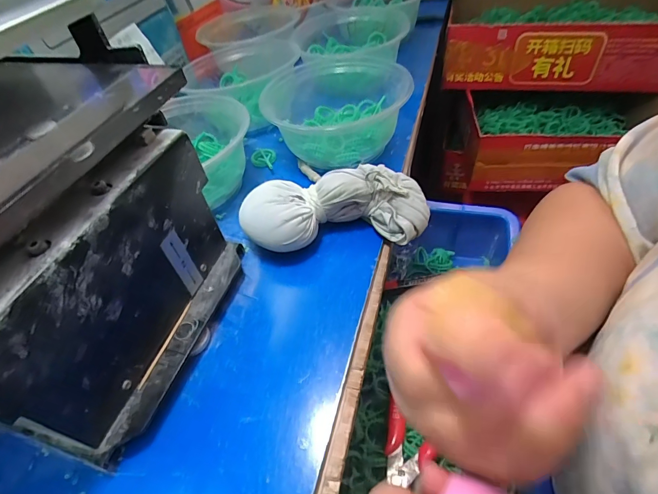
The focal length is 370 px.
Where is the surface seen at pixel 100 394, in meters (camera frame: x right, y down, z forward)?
(-0.118, 0.076, 0.193)

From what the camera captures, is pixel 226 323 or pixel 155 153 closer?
pixel 155 153

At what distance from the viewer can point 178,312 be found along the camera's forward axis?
0.799 feet

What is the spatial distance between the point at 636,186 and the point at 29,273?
34.1 centimetres

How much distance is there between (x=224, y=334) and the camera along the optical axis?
0.25m

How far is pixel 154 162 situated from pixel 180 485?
170 mm

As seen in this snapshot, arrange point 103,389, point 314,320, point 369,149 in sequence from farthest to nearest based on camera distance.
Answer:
point 369,149, point 314,320, point 103,389

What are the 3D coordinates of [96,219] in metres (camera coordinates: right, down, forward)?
(-0.107, -0.013, 0.171)

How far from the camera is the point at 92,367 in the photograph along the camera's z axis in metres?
0.19

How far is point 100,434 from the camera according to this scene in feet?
0.65

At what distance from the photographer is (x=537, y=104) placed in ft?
2.10

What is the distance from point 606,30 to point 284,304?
581 millimetres

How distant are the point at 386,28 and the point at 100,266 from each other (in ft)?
1.42

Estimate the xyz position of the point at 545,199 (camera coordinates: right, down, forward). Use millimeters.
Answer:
(178, -39, 306)

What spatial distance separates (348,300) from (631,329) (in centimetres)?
15.4

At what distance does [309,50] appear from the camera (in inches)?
18.13

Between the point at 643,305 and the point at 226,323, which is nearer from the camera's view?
the point at 643,305

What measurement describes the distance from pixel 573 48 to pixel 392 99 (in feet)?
1.17

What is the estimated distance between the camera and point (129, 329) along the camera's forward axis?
0.673 ft

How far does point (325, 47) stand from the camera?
0.46m

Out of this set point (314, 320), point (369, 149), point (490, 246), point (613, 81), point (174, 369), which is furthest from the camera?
point (613, 81)

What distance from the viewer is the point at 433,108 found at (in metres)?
0.65

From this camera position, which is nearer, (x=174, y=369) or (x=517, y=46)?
(x=174, y=369)
